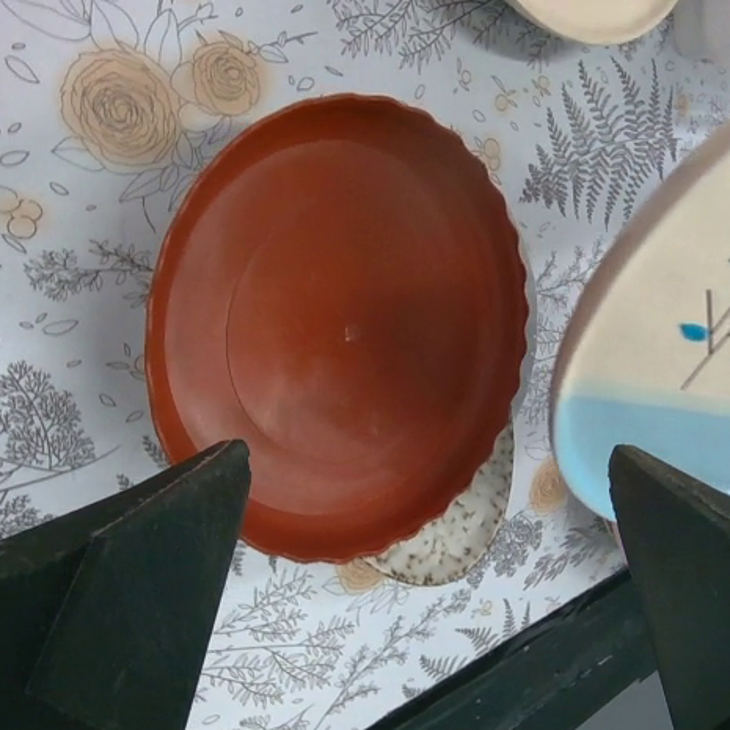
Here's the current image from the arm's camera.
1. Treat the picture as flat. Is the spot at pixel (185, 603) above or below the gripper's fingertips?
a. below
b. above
a. below
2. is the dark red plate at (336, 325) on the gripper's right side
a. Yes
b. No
b. No
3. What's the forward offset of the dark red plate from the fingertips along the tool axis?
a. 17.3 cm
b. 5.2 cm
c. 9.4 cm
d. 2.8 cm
c. 9.4 cm
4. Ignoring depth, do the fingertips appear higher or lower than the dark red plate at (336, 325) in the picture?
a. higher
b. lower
b. lower
